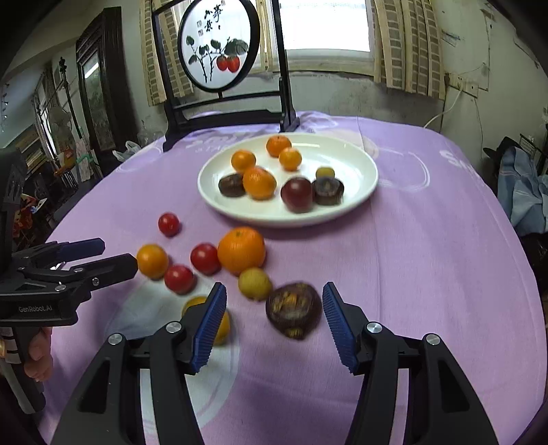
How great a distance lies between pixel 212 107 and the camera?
1.078 meters

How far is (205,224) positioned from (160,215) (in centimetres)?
9.2

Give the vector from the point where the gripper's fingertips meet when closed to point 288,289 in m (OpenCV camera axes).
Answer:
(0.010, 0.008, 0.032)

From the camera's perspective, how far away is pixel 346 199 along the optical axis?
249mm

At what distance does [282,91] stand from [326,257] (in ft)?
1.228

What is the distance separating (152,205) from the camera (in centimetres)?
30.9

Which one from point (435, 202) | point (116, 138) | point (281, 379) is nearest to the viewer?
point (281, 379)

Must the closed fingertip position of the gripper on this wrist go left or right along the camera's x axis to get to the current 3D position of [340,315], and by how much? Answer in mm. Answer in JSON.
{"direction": "right", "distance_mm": 29}

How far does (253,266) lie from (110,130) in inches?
67.91

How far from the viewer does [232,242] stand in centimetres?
18.8

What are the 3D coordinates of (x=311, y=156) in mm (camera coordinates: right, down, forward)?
(63, -132, 345)

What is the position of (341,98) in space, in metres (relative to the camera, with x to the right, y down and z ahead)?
(0.332, -0.676, 0.861)

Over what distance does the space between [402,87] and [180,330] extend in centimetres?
94.8

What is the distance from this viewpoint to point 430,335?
0.204 feet

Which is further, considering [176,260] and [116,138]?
[116,138]

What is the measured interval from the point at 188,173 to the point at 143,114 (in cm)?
143.8

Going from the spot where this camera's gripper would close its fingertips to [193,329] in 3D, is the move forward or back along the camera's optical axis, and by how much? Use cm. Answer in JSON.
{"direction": "back", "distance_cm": 5.3}

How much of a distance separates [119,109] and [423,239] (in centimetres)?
179.0

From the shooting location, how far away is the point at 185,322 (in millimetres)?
80

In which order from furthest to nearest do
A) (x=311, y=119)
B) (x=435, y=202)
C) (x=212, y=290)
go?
1. (x=311, y=119)
2. (x=435, y=202)
3. (x=212, y=290)

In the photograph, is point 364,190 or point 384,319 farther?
point 364,190

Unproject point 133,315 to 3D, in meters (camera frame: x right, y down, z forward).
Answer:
(-0.148, 0.086, 0.173)

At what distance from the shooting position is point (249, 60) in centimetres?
32.2

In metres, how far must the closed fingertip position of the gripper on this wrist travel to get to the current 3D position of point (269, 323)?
0.052

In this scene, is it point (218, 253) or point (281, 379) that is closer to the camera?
point (281, 379)

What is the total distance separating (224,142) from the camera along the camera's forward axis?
438 millimetres

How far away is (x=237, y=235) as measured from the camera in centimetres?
19.1
